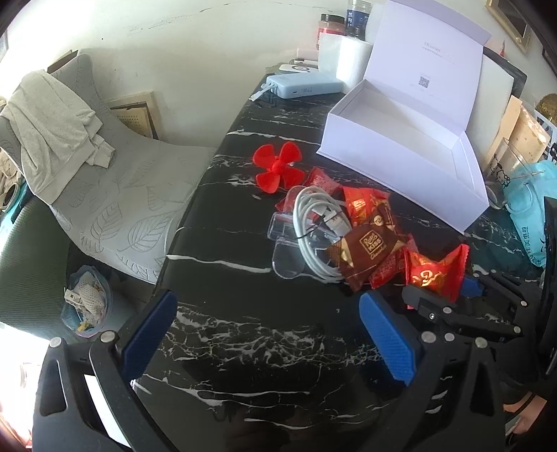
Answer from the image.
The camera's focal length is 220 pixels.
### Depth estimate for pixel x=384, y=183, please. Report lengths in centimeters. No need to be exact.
24 cm

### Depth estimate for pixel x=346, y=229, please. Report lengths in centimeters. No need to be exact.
17 cm

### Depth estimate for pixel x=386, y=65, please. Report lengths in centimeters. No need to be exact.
29 cm

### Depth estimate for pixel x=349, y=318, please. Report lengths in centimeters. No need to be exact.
16 cm

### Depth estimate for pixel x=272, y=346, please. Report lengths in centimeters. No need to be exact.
14 cm

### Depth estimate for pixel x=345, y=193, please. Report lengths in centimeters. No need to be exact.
21 cm

